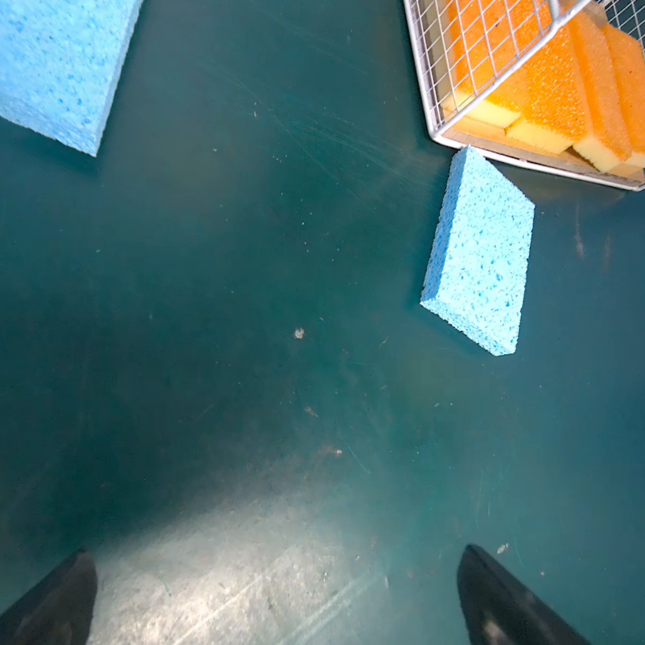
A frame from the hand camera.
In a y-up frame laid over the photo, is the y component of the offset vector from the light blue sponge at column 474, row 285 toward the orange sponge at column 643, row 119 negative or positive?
positive
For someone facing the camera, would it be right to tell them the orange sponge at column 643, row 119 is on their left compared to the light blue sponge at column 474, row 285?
yes
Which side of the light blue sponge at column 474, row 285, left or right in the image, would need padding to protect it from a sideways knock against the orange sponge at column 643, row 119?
right
